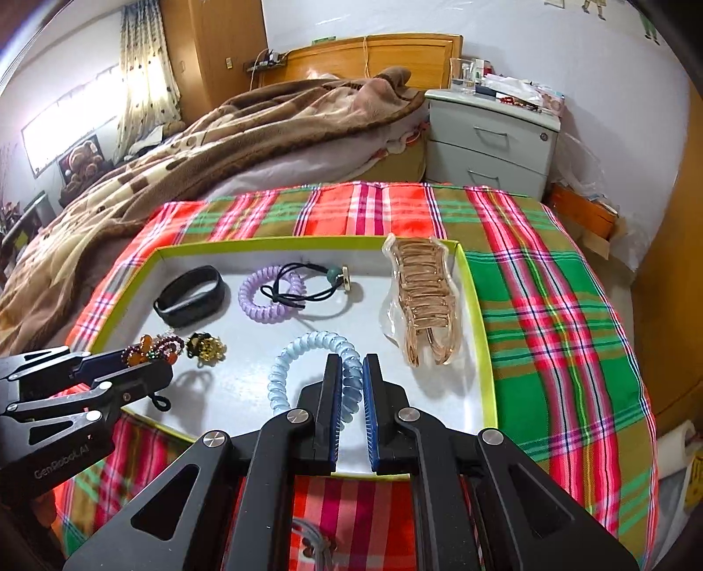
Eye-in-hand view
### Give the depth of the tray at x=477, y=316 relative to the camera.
I'd estimate 13.9 centimeters.

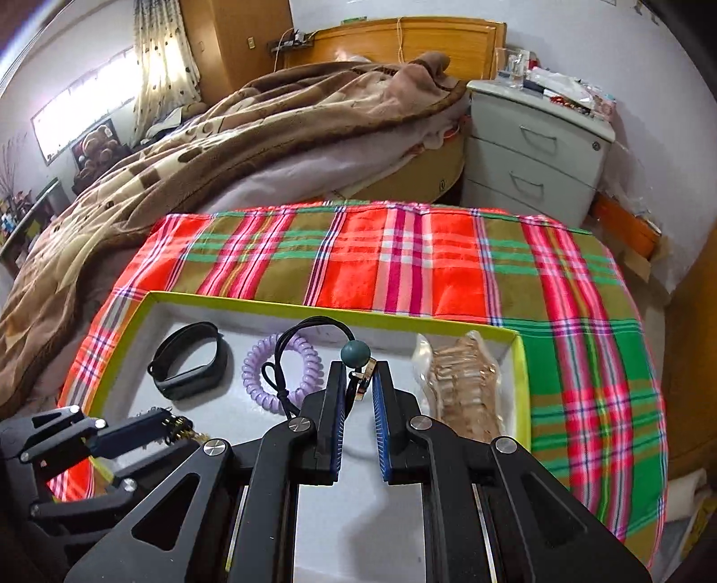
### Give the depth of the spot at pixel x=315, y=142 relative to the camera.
I'd estimate 43.4 centimeters.

